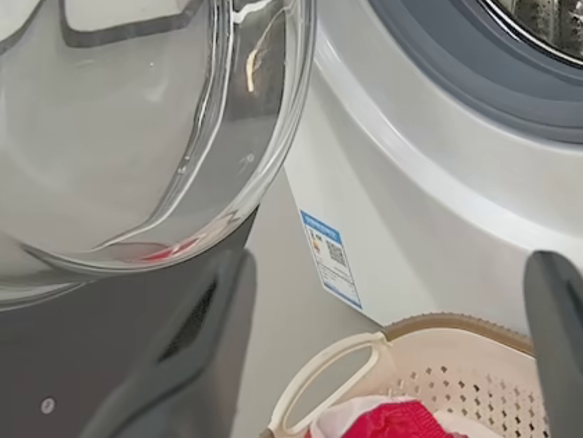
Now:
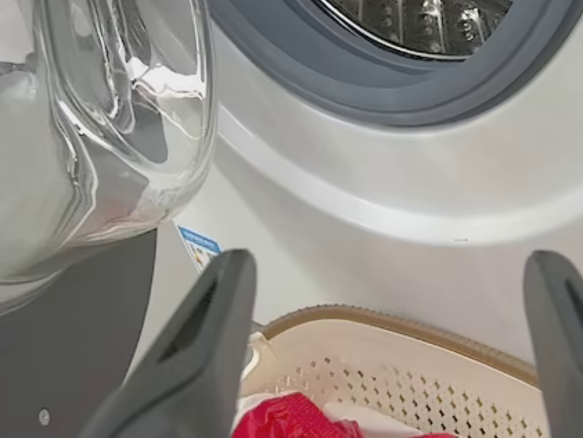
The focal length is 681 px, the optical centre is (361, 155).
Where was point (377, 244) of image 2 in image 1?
[515, 260]
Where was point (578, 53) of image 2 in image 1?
out of view
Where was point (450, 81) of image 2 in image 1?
out of view
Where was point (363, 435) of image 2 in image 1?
out of view
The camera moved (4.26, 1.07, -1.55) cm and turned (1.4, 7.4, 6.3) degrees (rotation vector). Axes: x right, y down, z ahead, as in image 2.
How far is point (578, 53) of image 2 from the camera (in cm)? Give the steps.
Same point in image 1: out of view, so can't triangulate
Estimated depth: about 33.7 cm
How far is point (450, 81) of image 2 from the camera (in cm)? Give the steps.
Same point in image 1: out of view, so can't triangulate
Estimated depth: about 39.2 cm
